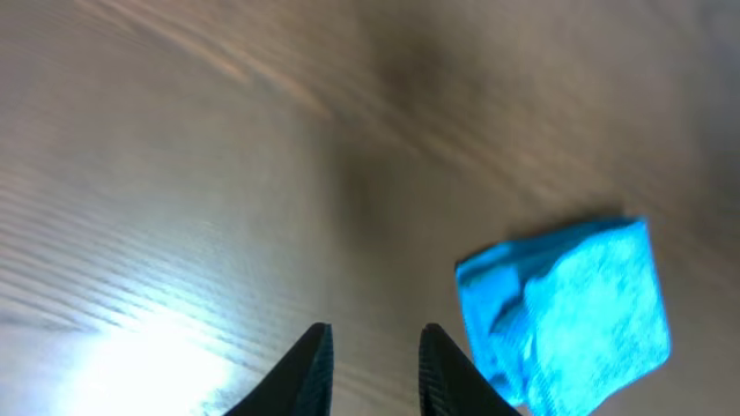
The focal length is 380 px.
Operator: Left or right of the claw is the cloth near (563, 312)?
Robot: right
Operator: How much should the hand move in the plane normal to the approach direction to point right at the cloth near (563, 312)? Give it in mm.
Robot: 134 mm to the right, 108 mm down
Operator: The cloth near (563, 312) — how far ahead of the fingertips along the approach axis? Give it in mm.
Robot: about 133 mm
